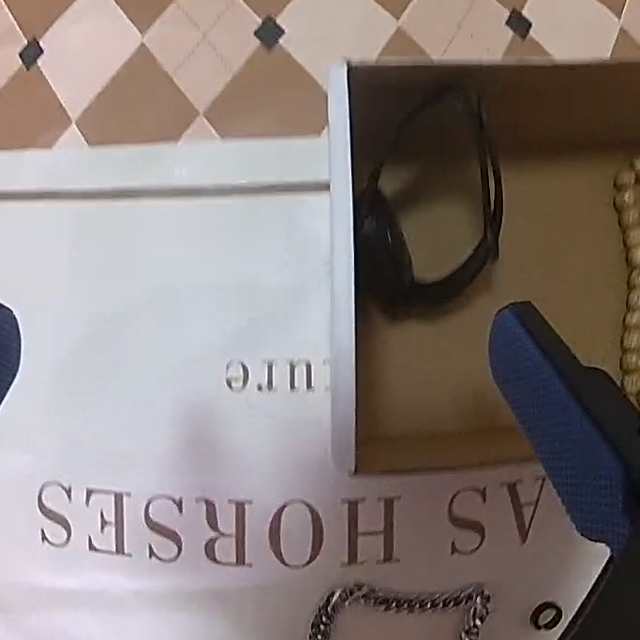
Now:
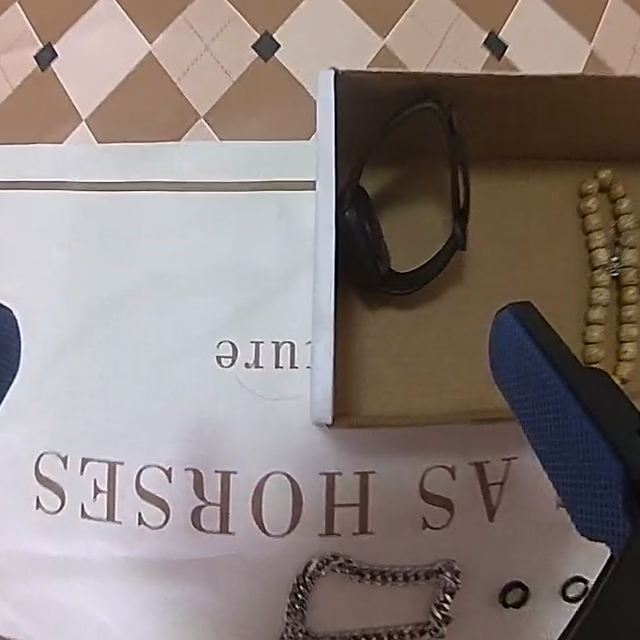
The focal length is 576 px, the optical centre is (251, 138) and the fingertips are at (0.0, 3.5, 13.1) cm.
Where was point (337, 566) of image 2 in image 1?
[361, 596]
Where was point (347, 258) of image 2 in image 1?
[367, 268]
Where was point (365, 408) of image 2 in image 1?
[388, 429]
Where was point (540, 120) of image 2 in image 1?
[570, 108]
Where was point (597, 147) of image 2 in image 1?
[630, 134]
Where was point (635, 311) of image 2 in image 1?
out of view
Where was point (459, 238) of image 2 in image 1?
[491, 244]
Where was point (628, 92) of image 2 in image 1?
out of view
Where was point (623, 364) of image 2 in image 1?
out of view
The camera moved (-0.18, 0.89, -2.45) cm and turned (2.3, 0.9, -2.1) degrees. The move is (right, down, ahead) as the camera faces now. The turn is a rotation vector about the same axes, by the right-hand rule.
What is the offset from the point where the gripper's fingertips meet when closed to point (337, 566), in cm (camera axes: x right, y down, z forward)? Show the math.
Match in image 1: (361, 596)
Lens distortion: too large to triangulate
Depth ≈ 18.1 cm
Right of the camera ≈ 3.4 cm
Down from the camera ≈ 17.0 cm
From the fingertips = (right, down, depth) - fingertips = (3.4, 17.0, 18.1) - (0.0, 3.5, 13.1) = (3.4, 13.5, 5.0) cm
Between the fingers? no
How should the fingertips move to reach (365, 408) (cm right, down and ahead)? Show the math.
Match in image 1: (388, 429)
Lens distortion: too large to triangulate
Depth ≈ 21.0 cm
Right of the camera ≈ 4.6 cm
Down from the camera ≈ 10.8 cm
From the fingertips = (right, down, depth) - fingertips = (4.6, 10.8, 21.0) - (0.0, 3.5, 13.1) = (4.6, 7.3, 7.9) cm
Between the fingers? no
